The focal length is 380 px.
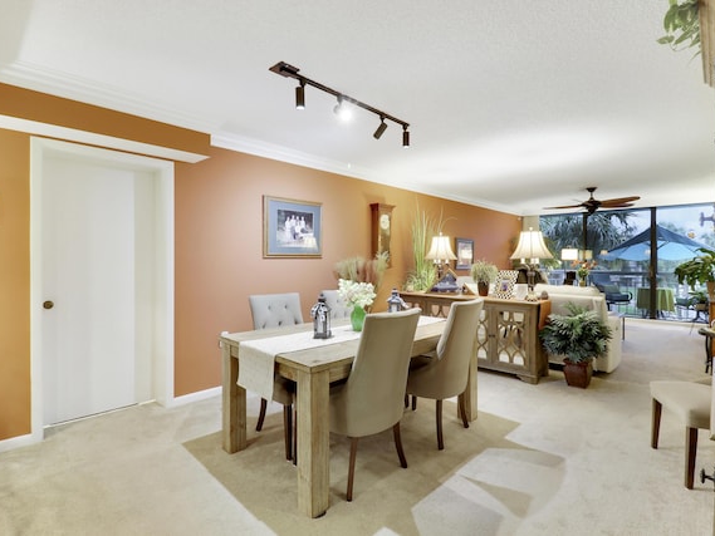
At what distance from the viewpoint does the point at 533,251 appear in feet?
12.9

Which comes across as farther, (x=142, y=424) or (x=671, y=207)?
(x=671, y=207)

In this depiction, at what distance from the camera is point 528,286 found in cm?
456

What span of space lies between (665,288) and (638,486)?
7.40 meters

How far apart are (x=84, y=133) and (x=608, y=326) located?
16.3ft

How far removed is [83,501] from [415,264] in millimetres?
4738

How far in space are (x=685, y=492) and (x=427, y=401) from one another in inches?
71.3

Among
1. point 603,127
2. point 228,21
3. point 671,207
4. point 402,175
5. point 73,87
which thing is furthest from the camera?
point 671,207

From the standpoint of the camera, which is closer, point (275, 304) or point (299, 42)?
point (299, 42)

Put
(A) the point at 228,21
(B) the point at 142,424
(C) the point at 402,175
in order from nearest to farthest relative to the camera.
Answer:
(A) the point at 228,21, (B) the point at 142,424, (C) the point at 402,175

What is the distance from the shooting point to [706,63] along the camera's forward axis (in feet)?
4.55

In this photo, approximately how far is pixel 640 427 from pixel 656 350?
325 centimetres

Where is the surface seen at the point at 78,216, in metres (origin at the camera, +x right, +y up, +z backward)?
(-2.22, 0.41, -2.97)

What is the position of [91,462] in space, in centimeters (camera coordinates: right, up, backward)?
(-169, -123, -236)

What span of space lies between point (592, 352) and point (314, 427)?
10.1 ft

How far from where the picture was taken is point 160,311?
3.29 metres

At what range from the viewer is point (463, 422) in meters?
2.98

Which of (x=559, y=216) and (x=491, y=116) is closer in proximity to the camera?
(x=491, y=116)

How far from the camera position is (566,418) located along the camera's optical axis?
3113mm

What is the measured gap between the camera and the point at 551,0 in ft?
5.91

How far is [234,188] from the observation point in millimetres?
3708

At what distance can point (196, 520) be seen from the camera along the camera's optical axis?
1.86 meters

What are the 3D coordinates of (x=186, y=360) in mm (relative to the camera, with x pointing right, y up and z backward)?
(-1542, -837, -3388)
